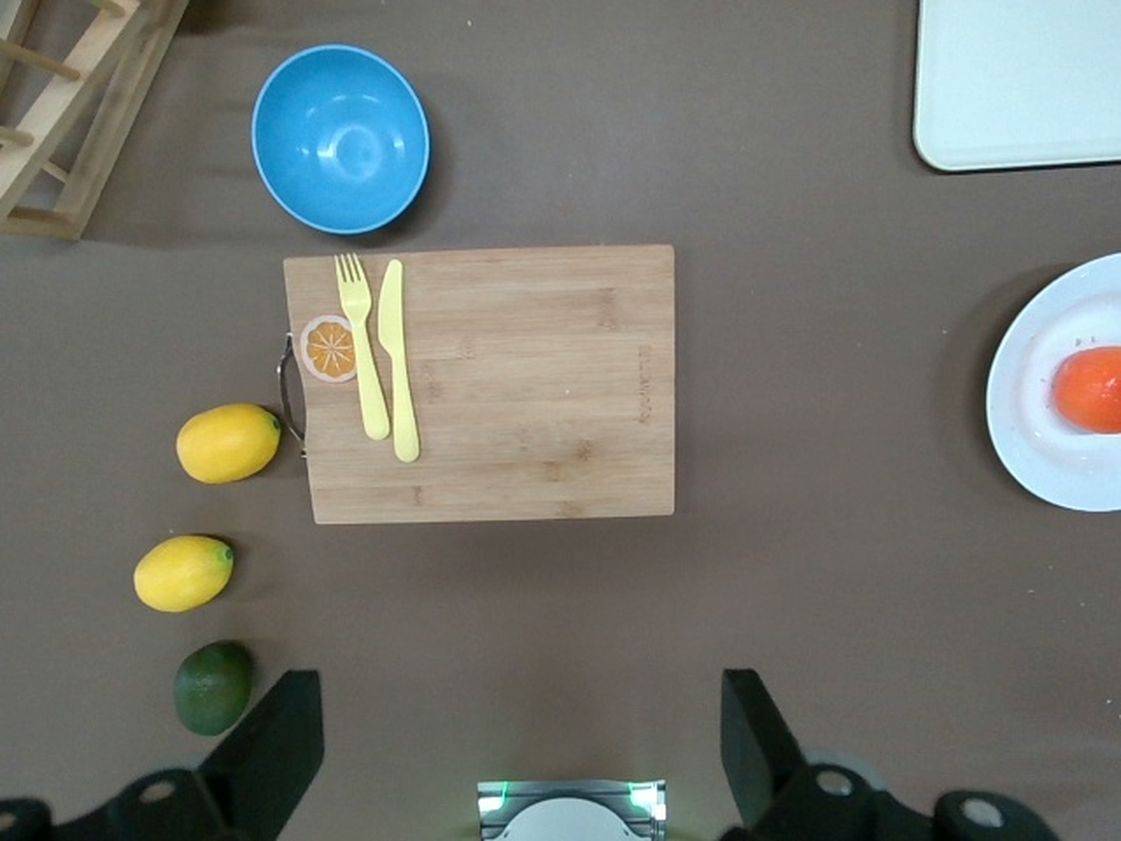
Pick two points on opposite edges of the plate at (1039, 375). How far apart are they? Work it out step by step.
True size ≈ 19.8 cm
Opposite edges: (1053, 281), (1053, 503)
Apparent size = 503 − 281 = 222 px
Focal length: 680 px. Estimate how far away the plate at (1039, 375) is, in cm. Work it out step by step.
Depth = focal length × true size ÷ apparent size = 680 × 19.8 ÷ 222 = 60.6 cm
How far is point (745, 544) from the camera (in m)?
0.64
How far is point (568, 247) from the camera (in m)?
0.57
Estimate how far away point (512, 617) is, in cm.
65.3
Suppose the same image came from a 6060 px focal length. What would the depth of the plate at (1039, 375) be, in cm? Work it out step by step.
Depth = focal length × true size ÷ apparent size = 6060 × 19.8 ÷ 222 = 540.5 cm
